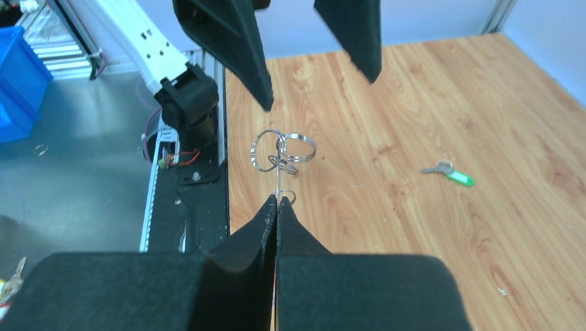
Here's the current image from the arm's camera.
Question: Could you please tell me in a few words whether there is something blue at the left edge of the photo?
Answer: Yes, there is.

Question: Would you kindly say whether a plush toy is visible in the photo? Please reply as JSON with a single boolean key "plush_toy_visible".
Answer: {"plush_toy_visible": false}

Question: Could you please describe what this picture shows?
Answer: A dark gripper is over a wood-grain tabletop, with thin silvery metal loops near its tips and a small grey and green item lying off to the right.

Question: Estimate the distance between the camera and the spot at pixel (513, 61). In inches, please.
Answer: 26.9 inches.

